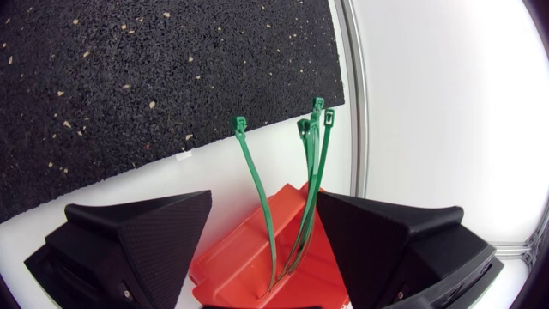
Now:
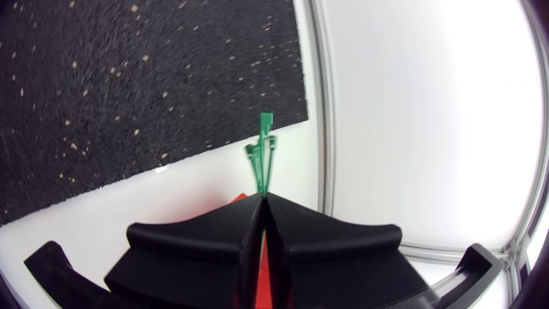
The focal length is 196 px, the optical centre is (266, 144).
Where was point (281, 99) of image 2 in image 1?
[319, 79]
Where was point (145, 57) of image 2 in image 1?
[166, 14]
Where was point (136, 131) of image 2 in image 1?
[152, 104]
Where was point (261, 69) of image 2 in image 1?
[298, 43]
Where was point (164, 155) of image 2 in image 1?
[188, 137]
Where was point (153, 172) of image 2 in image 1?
[173, 160]
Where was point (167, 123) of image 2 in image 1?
[193, 94]
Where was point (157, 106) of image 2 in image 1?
[180, 72]
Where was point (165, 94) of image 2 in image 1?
[190, 59]
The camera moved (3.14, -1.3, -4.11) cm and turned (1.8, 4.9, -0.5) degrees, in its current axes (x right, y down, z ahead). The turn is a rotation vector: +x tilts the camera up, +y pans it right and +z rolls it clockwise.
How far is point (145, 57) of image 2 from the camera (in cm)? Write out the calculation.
In image 1: (166, 14)
Lens distortion: too large to triangulate
Depth ≈ 14.7 cm
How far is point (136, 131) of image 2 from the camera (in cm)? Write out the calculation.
In image 1: (152, 104)
Lens distortion: too large to triangulate
Depth ≈ 15.1 cm
